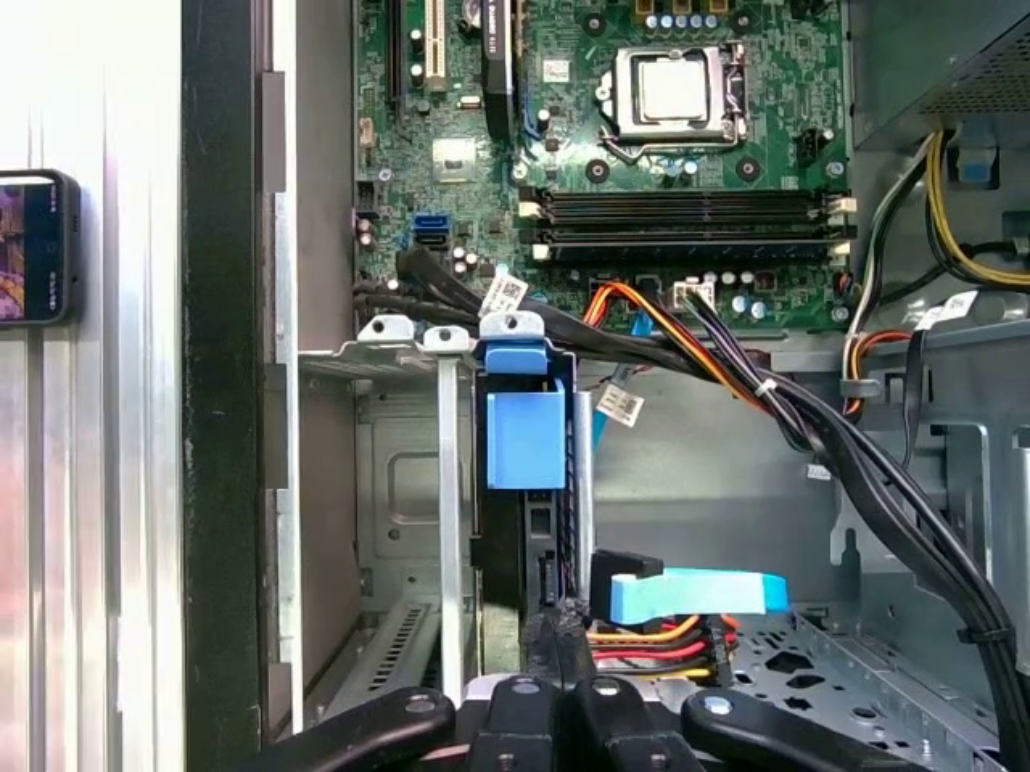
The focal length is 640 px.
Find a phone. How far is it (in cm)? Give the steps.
Position in the image: (41, 197)
Endpoints: (40, 171), (40, 324)
Size in the image = 324 - 171 = 153 px
Physical size: about 7.8 cm
Depth = focal length * physical size / size in the image = 640 * 7.8 / 153 = 32.6 cm
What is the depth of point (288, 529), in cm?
16.2
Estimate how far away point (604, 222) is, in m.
0.307
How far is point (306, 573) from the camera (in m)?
0.232
